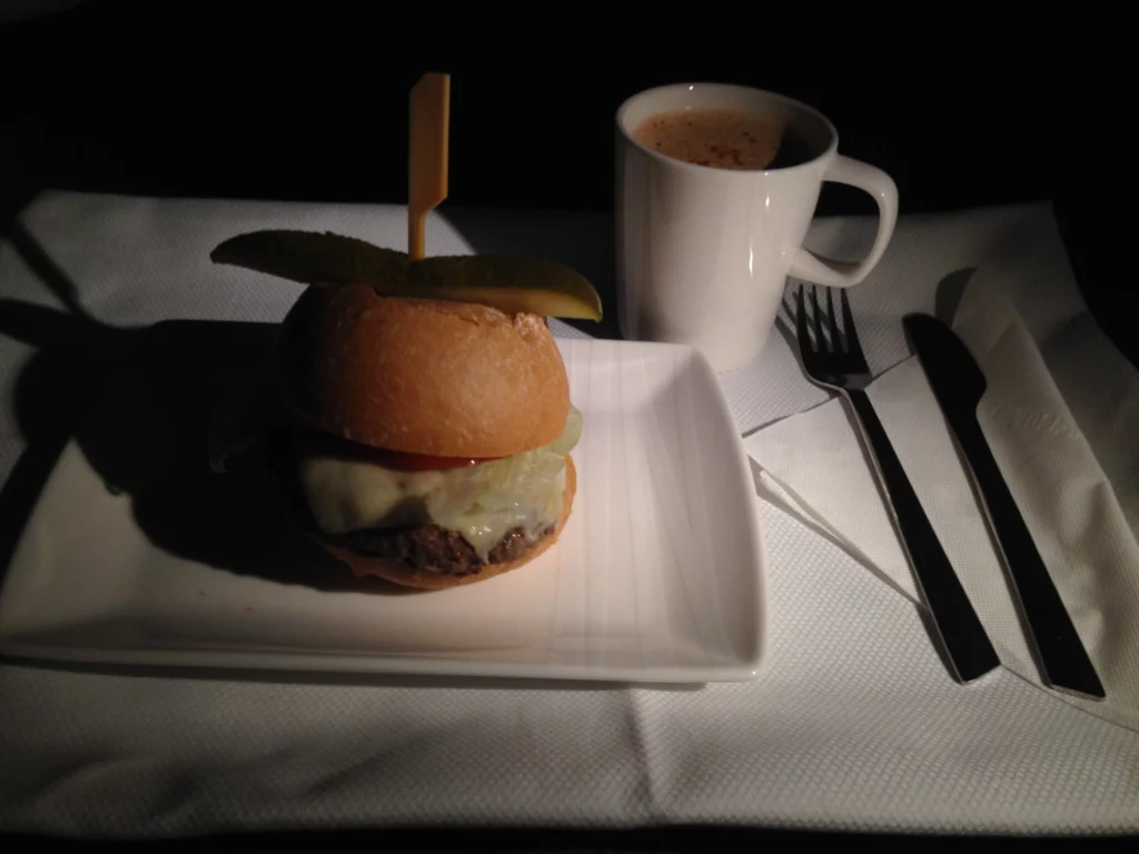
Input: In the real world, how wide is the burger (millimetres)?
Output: 94 millimetres
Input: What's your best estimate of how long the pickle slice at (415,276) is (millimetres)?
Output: 105 millimetres
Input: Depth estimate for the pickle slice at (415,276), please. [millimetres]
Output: 279 millimetres
